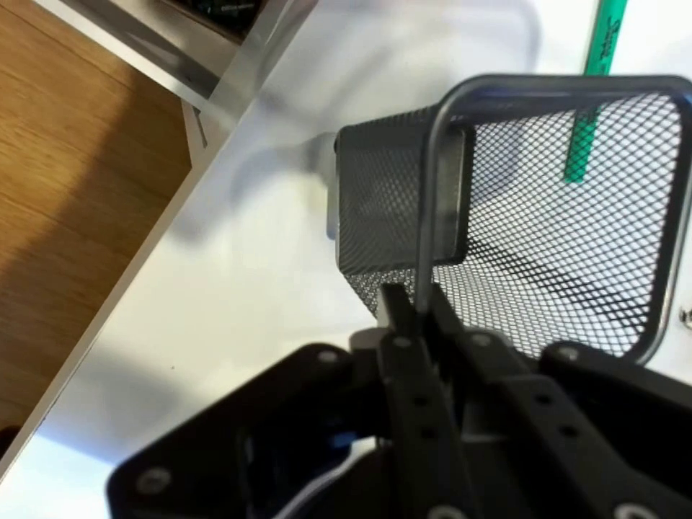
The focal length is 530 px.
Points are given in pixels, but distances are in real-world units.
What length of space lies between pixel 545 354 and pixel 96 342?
0.229 m

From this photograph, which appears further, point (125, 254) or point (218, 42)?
point (125, 254)

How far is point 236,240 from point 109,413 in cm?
12.5

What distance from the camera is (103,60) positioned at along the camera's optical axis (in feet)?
2.802

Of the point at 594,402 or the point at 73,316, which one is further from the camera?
the point at 73,316

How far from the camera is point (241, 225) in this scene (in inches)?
10.40

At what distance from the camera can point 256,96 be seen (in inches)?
9.45

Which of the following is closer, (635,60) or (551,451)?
(551,451)

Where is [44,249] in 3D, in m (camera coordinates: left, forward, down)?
(0.560, 0.950, -0.019)

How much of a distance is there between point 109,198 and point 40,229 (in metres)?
0.137

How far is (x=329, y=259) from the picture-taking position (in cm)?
28.6

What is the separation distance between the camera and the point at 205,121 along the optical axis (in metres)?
0.439

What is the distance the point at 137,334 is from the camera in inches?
10.77

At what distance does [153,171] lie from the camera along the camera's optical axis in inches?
37.53

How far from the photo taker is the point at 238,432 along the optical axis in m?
0.095

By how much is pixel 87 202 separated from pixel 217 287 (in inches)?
30.95

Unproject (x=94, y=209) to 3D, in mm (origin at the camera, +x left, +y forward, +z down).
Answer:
(464, 948, -92)
